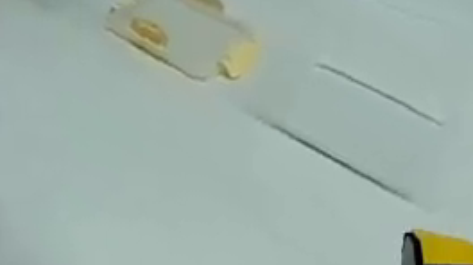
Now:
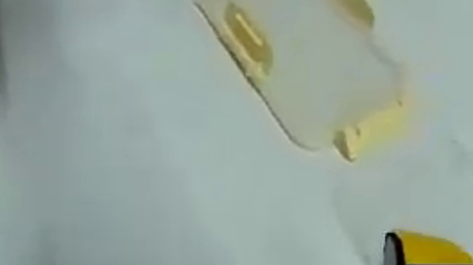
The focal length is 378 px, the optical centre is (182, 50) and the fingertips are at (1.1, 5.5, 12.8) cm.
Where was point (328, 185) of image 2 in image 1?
[223, 92]
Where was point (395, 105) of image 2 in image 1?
[251, 43]
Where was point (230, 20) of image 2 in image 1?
[136, 28]
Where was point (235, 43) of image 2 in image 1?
[141, 39]
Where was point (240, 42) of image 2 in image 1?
[145, 37]
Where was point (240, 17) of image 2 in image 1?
[144, 23]
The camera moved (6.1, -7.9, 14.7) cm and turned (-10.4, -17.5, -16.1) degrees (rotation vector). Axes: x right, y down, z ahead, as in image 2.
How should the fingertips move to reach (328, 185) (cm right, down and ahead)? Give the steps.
In image 1: (223, 92)
Lens distortion: too large to triangulate
Depth by eye ≈ 20.4 cm
Right of the camera ≈ 8.8 cm
Down from the camera ≈ 8.1 cm
Offset = (right, down, depth) − fingertips = (8.8, 8.1, 20.4) − (1.1, 5.5, 12.8) = (7.7, 2.6, 7.6) cm
Would the fingertips close on that exact spot? no
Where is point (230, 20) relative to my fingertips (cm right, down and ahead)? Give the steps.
In image 1: (136, 28)
Lens distortion: small
With the camera's turn undone = (136, 28) rotated by (10.4, 17.5, 16.1) degrees = (270, -39)
Disparity in y = -39 − 20 = -59 px
Pixels from centre = -39 − 50 = -89 px
Depth = (focal length × move down − pixels from centre × move ahead) / disparity = (378 × (-7.9) − (-89) × 14.7) / (-59) = (-2986.2 − (-1308.3)) / (-59) = -1677.9 / (-59) = 28.4 cm
Right of the camera = (x − centre x) × depth / focal length = (230 − 182) × 28.4 / 378 = 3.6 cm
Down from the camera = (y − centre y) × depth / focal length = (20 − 50) × 28.4 / 378 = -2.3 cm
Offset = (right, down, depth) − fingertips = (3.6, -2.3, 28.4) − (1.1, 5.5, 12.8) = (2.5, -7.8, 15.6) cm
Would the fingertips close on that exact spot? no
